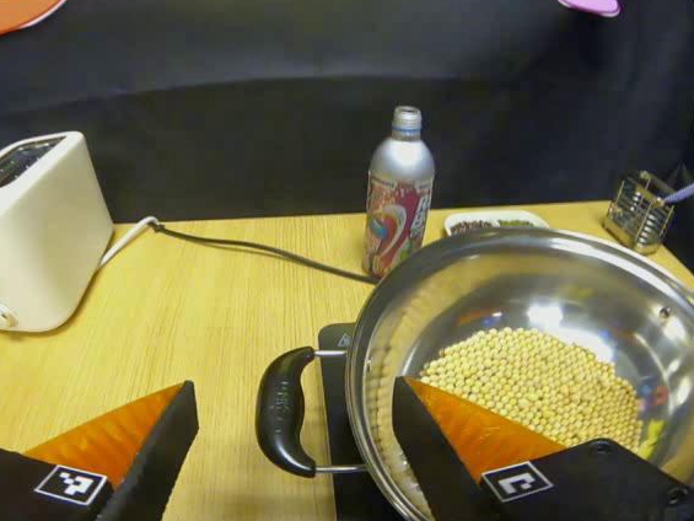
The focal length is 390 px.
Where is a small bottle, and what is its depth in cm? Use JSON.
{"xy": [404, 159], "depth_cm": 31.7}
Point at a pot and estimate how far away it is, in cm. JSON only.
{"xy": [530, 278], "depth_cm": 25.9}
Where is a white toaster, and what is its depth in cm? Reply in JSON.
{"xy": [16, 226], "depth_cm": 26.7}
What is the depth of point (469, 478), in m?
0.072
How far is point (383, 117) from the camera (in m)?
0.561
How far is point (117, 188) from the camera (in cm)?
56.6
